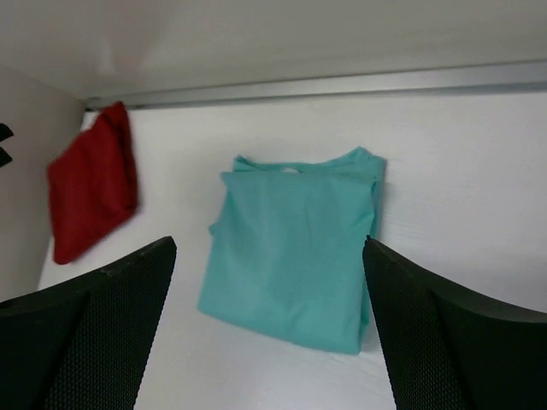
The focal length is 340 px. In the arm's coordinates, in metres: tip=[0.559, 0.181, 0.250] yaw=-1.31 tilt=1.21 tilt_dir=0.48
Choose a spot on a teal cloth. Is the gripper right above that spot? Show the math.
Teal cloth: pixel (284, 279)
Spot straight below the gripper: (390, 275)
Offset right in the picture ≈ -0.097 m
Offset up in the picture ≈ -0.003 m
Picture right, in the arm's axes = (cos(yaw), sin(yaw)) = (cos(-1.31), sin(-1.31)) = (0.258, -0.966)
Picture up, in the arm's axes = (-sin(yaw), cos(yaw)) = (0.966, 0.258)
Move = offset right × picture right + offset up × picture up = -0.097 × (0.258, -0.966) + (-0.003) × (0.966, 0.258) = (-0.028, 0.093) m
New position = tip + move = (0.559, 0.181) + (-0.028, 0.093) = (0.531, 0.274) m
Distance to move = √((-0.028)² + 0.093²) = 0.097 m
Lined up (within 0.02 m)? 0.097 ≥ 0.02, so no
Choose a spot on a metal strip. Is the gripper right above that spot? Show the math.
Metal strip: pixel (519, 76)
Spot straight below the gripper: (390, 275)
Offset right in the picture ≈ 0.137 m
Offset up in the picture ≈ 0.181 m
Picture right, in the arm's axes = (cos(yaw), sin(yaw)) = (cos(-1.31), sin(-1.31)) = (0.258, -0.966)
Picture up, in the arm's axes = (-sin(yaw), cos(yaw)) = (0.966, 0.258)
Move = offset right × picture right + offset up × picture up = 0.137 × (0.258, -0.966) + 0.181 × (0.966, 0.258) = (0.210, -0.086) m
New position = tip + move = (0.559, 0.181) + (0.210, -0.086) = (0.769, 0.095) m
Distance to move = √(0.210² + (-0.086)²) = 0.227 m
Lined up (within 0.02 m)? 0.227 ≥ 0.02, so no
